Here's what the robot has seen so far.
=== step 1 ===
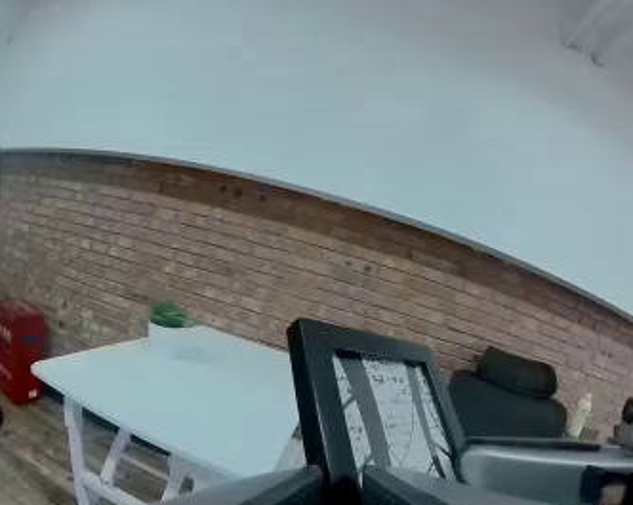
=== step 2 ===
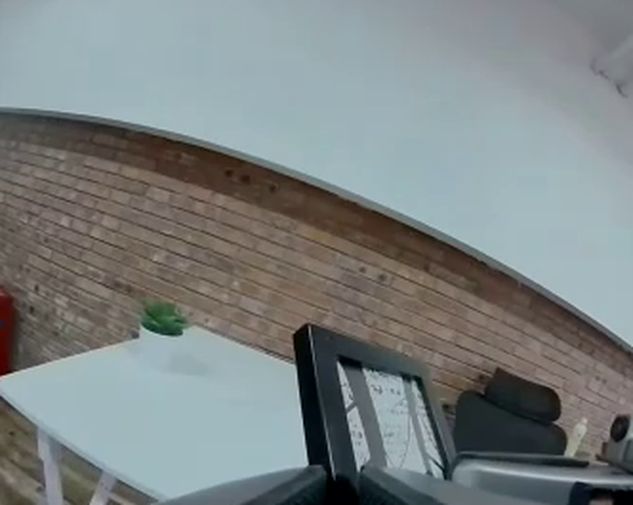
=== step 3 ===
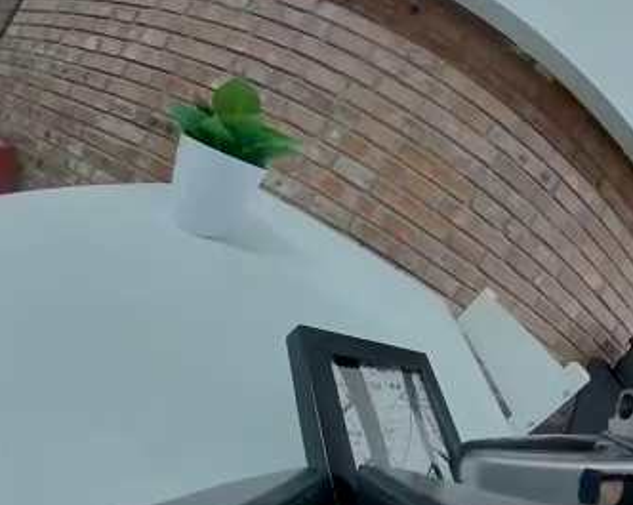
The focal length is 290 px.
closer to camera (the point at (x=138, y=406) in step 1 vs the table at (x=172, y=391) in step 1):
the point at (x=138, y=406) in step 1
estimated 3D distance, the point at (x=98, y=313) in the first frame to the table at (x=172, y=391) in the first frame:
107 cm
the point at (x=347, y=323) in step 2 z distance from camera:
110 cm
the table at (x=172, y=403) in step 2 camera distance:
51 cm
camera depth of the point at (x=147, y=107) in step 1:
130 cm
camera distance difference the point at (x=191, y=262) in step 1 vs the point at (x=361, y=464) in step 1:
120 cm
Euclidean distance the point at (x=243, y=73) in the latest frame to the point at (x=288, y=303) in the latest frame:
73 cm
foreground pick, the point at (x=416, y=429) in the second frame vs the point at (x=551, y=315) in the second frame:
the point at (x=416, y=429) in the second frame
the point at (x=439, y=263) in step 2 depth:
113 cm
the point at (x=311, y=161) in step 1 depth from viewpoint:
117 cm
